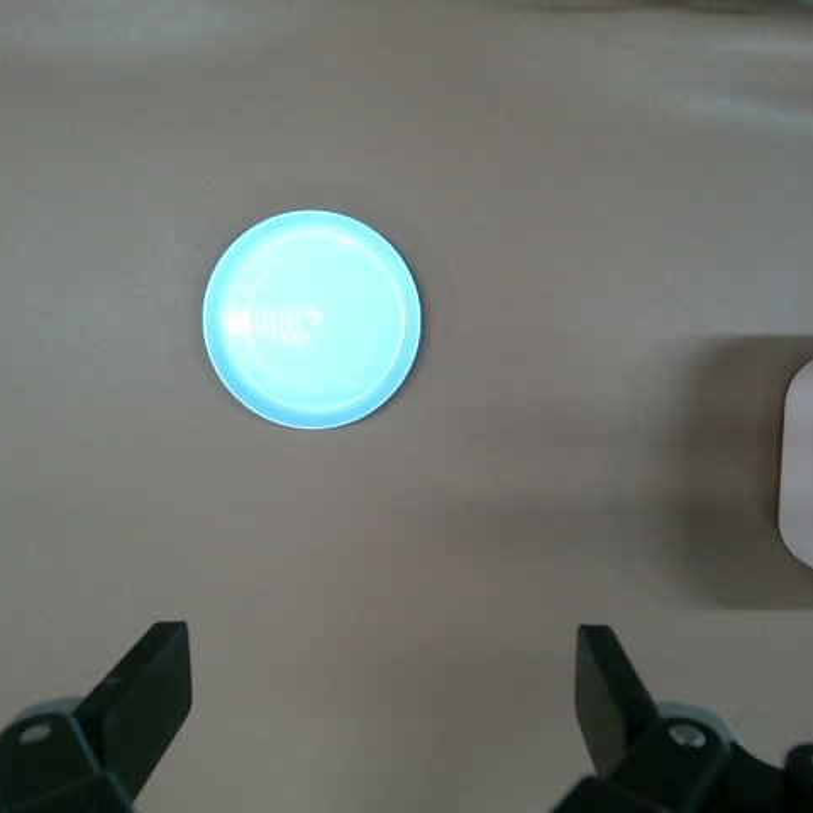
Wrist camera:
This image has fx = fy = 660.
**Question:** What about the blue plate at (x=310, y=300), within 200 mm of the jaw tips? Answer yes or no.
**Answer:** No

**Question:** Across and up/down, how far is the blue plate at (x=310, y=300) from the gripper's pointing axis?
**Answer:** Left 88 mm and up 124 mm

